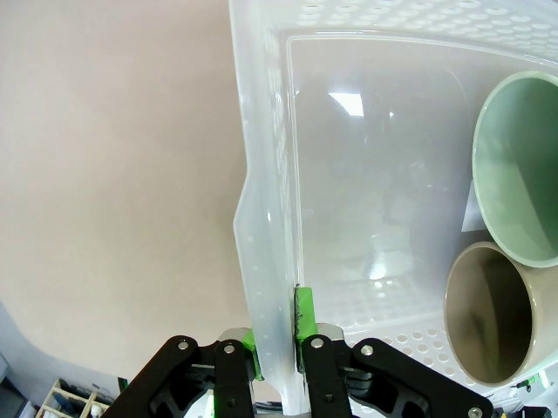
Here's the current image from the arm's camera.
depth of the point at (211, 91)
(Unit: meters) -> 0.166 meters
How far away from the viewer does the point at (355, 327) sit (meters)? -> 0.238 meters
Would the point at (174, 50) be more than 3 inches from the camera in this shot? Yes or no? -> yes
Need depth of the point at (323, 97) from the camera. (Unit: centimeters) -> 15.5 centimeters
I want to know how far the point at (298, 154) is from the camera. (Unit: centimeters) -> 17.5 centimeters
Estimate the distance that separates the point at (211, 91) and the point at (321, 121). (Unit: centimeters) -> 6.4 centimeters
